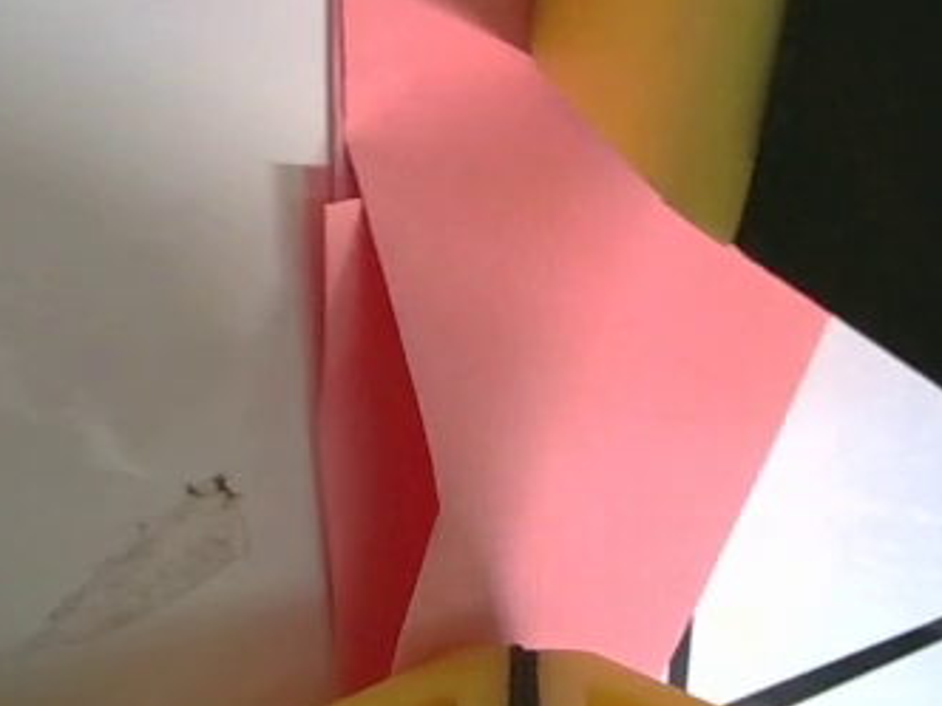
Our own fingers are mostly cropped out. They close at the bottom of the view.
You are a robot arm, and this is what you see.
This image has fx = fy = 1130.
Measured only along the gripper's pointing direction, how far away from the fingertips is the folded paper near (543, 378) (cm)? 2 cm.
